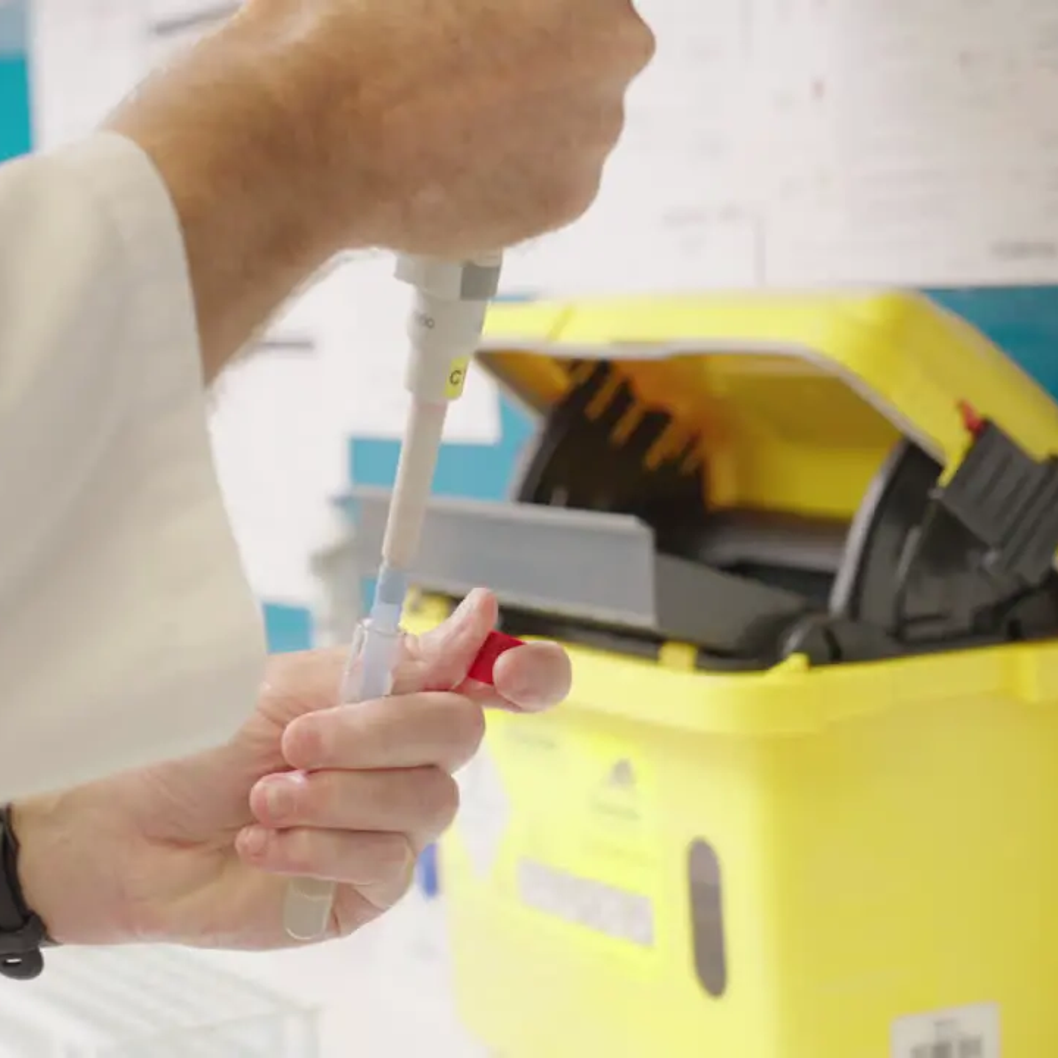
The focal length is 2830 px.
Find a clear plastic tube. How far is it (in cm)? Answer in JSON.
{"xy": [353, 688], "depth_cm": 75.4}
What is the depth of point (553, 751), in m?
0.92
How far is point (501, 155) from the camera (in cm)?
61.5
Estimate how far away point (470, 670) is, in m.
0.75
